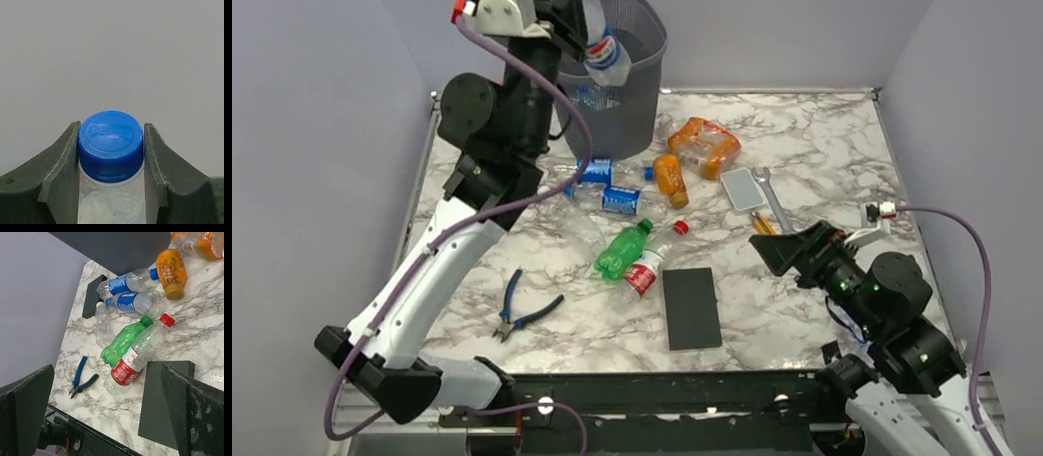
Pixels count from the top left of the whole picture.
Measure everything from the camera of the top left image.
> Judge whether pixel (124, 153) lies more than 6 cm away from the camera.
Yep
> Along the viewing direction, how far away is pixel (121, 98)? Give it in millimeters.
610 mm
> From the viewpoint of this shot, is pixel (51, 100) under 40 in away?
Yep
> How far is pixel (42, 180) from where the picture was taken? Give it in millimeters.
77 mm
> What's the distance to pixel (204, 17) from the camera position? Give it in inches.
22.4 in
